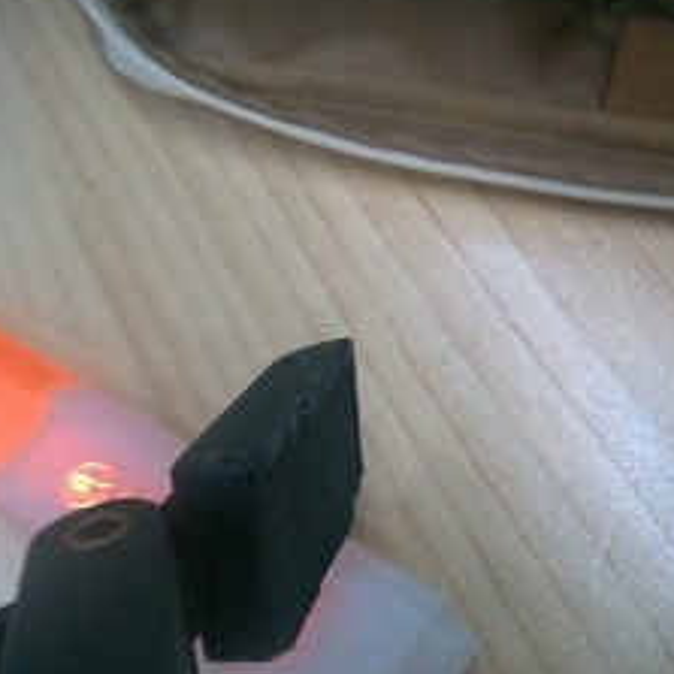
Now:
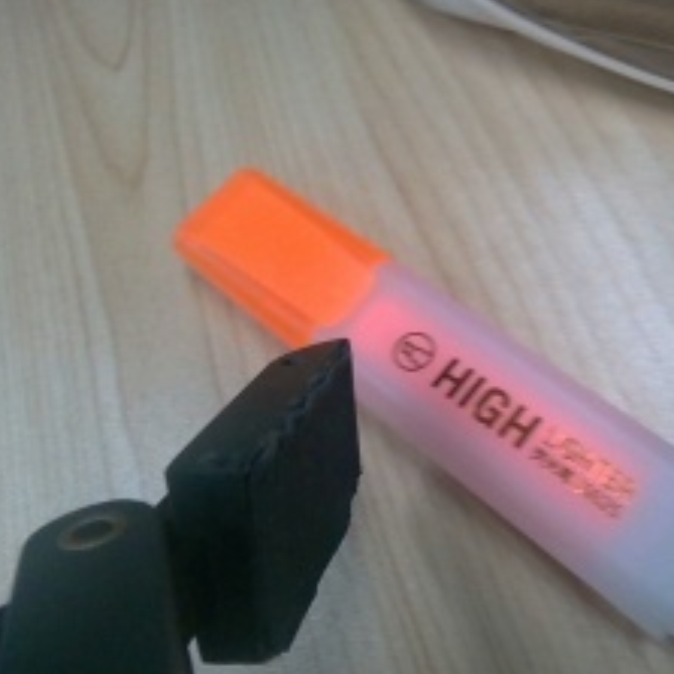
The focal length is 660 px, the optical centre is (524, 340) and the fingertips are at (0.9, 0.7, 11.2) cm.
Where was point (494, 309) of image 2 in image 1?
[205, 414]
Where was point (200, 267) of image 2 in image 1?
out of view
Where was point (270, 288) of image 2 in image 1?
out of view
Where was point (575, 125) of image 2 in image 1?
[294, 201]
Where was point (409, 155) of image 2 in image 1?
[118, 252]
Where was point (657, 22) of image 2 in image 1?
[362, 88]
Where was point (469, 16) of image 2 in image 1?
[175, 95]
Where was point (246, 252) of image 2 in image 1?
out of view
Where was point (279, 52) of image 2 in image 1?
out of view
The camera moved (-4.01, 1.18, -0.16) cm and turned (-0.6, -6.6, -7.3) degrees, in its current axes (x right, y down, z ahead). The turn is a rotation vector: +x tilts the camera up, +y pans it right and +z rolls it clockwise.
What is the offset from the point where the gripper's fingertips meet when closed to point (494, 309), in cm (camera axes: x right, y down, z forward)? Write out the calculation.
In image 1: (205, 414)
Lens distortion: small
Without the rotation = (205, 414) rotated by (0.6, 6.6, 7.3) degrees = (288, 369)
Disparity in x = 288 - 494 = -206 px
Pixels from centre = 288 - 524 = -236 px
Depth = (focal length * move right - pixels from centre * move ahead) / disparity = (660 * (-4.01) - (-236) * (-0.16)) / (-206) = (-2646.6 - 37.76) / (-206) = -2684.36 / (-206) = 13.0 cm
Right of the camera = (x - centre x) * depth / focal length = (494 - 524) * 13.0 / 660 = -0.6 cm
Down from the camera = (y - centre y) * depth / focal length = (309 - 340) * 13.0 / 660 = -0.6 cm
From the fingertips = (right, down, depth) - fingertips = (-0.6, -0.6, 13.0) - (0.9, 0.7, 11.2) = (-1.5, -1.3, 1.8) cm
Would closing now pinch that exact spot? no
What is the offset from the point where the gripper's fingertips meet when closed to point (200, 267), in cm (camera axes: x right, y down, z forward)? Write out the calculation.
In image 1: out of view, so can't triangulate
Depth by eye: about 13.0 cm
Right of the camera = (x - centre x) * depth / focal length = (200 - 524) * 13.0 / 660 = -6.4 cm
Down from the camera = (y - centre y) * depth / focal length = (267 - 340) * 13.0 / 660 = -1.4 cm
From the fingertips = (right, down, depth) - fingertips = (-6.4, -1.4, 13.0) - (0.9, 0.7, 11.2) = (-7.3, -2.1, 1.8) cm
Would closing now pinch that exact spot? no
